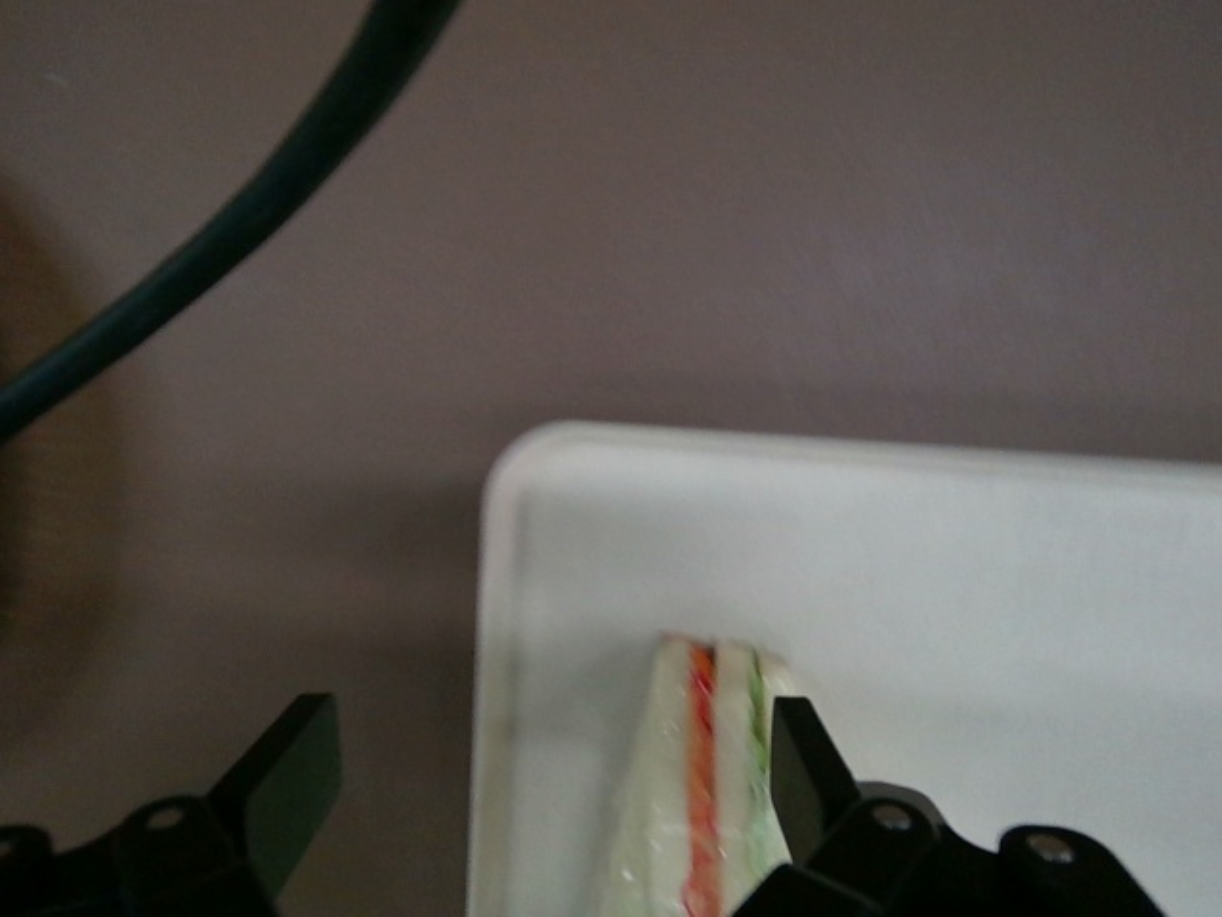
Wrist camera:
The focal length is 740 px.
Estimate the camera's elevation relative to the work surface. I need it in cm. 26.5 cm
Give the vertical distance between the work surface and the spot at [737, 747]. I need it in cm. 2.3 cm
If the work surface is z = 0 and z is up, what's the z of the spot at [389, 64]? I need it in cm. 1.9 cm
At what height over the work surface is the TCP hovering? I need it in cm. 11.2 cm
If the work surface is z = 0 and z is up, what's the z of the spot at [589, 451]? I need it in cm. 0.0 cm
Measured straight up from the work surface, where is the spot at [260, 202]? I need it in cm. 1.5 cm
